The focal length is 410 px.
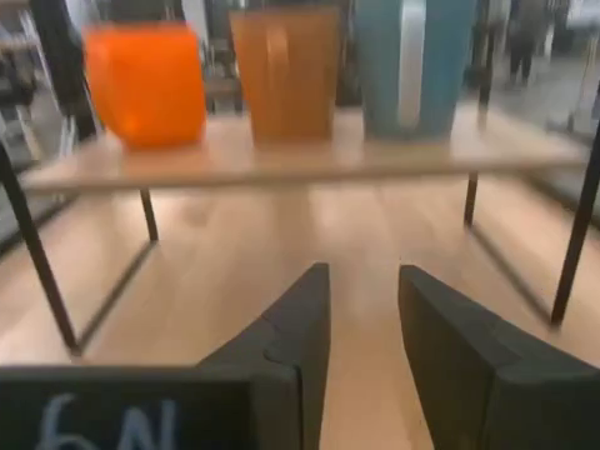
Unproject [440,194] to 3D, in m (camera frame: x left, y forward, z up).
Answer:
(-0.209, 0.594, 0.046)

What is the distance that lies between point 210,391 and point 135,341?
35.0 centimetres

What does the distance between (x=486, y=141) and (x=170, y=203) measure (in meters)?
0.469

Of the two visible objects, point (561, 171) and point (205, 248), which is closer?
point (561, 171)

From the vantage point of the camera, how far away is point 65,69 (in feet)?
2.196

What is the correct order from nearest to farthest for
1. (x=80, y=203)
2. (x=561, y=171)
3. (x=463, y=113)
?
(x=561, y=171) → (x=463, y=113) → (x=80, y=203)

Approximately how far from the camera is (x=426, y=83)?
302 millimetres

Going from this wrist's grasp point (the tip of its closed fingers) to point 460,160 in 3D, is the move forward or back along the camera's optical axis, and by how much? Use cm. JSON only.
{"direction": "forward", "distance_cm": 16.8}

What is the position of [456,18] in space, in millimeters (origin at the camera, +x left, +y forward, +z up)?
(-114, 287, 150)

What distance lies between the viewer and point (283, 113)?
33.3 centimetres

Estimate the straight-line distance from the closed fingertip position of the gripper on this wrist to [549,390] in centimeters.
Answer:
6.4

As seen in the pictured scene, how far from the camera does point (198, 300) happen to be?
1.301 feet

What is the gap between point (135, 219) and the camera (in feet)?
1.912

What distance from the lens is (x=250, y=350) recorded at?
0.206 feet

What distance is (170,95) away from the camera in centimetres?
33.7

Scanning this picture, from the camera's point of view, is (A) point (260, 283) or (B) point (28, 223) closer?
(B) point (28, 223)

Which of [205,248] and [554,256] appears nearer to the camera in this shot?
[554,256]

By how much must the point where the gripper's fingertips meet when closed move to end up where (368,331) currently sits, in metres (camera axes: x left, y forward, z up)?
(-0.041, 0.228, -0.071)

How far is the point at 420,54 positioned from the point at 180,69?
19.0 cm

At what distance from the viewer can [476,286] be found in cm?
38.2

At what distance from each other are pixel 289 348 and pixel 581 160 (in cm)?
28.7

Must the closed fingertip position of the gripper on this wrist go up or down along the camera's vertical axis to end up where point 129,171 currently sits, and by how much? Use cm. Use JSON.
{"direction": "up", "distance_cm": 5.7}

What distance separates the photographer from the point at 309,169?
11.07 inches

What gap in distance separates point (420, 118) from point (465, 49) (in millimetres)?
62

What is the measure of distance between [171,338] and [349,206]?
1.032 feet

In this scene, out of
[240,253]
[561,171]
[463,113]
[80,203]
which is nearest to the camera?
[561,171]

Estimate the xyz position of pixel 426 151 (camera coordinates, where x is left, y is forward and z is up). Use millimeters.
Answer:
(-95, 300, 55)
